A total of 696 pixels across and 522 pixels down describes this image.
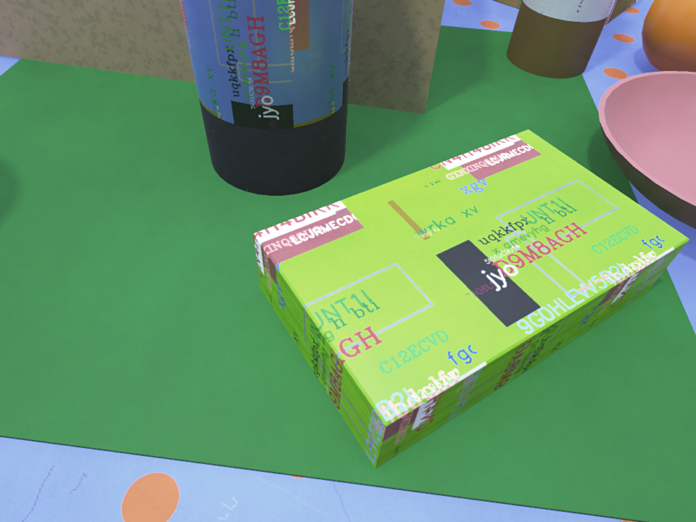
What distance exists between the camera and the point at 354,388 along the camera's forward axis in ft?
0.488

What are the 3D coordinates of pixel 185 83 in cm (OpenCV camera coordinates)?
(-10.9, -11.9, 32.5)

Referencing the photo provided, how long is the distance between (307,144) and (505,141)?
9.6 cm

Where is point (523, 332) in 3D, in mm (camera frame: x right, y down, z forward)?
(58, 24, 160)

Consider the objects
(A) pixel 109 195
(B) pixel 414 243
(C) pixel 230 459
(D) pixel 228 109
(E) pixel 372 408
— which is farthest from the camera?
(A) pixel 109 195

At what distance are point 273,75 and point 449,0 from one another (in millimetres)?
319

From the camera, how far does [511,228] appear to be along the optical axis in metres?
0.193

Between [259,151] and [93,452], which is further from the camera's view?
[259,151]

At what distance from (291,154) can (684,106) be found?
247 millimetres

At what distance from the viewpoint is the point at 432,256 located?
0.594 feet

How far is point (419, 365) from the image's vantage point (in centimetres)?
15.0

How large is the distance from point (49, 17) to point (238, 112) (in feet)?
0.624

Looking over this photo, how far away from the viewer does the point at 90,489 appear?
0.157 metres

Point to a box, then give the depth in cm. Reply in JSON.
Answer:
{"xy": [455, 282], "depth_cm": 17.3}

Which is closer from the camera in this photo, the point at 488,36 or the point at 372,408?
the point at 372,408

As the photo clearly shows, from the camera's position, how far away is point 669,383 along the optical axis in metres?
0.190

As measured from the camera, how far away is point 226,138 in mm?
235

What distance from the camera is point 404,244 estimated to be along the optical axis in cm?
18.4
